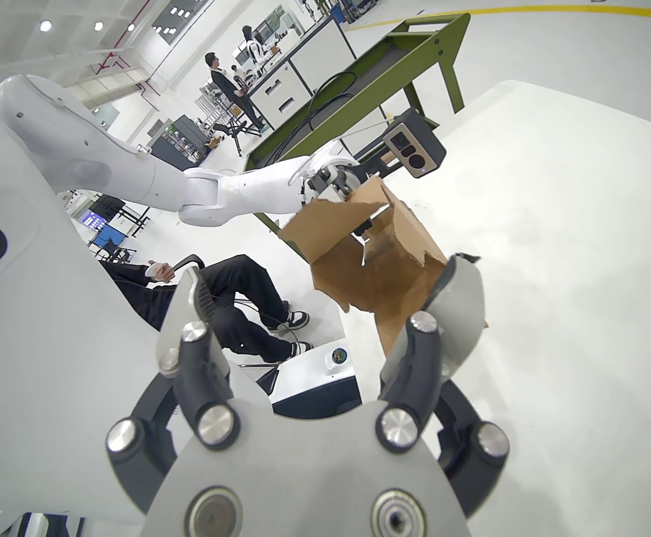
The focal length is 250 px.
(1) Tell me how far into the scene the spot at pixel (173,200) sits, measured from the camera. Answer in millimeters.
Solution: The distance from the camera to the spot at pixel (173,200) is 434 mm.
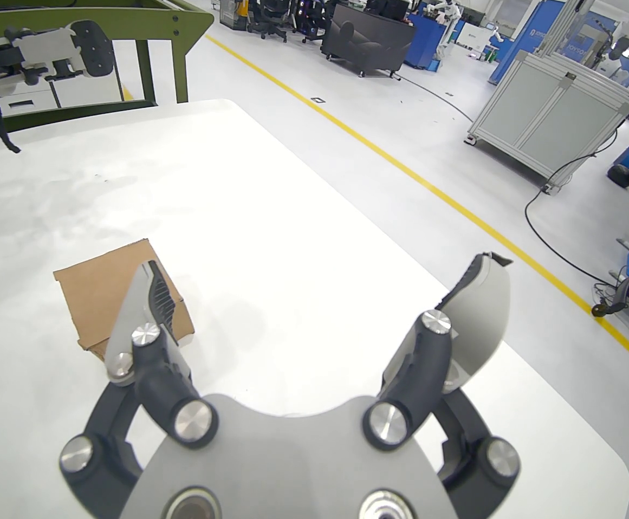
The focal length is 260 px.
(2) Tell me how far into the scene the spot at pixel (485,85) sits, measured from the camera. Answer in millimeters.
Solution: The distance from the camera to the spot at pixel (485,85) is 4577 mm.
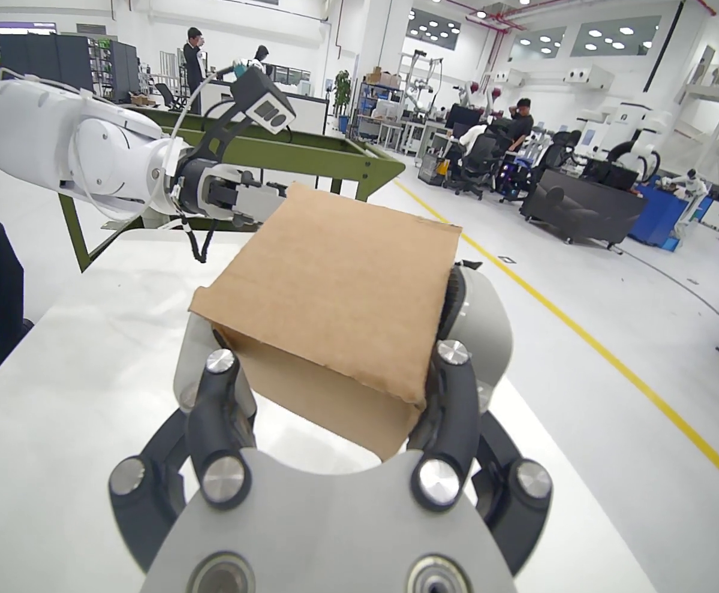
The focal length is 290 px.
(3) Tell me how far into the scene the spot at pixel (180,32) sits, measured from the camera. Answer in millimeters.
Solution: The distance from the camera to the spot at pixel (180,32) is 4471 mm.
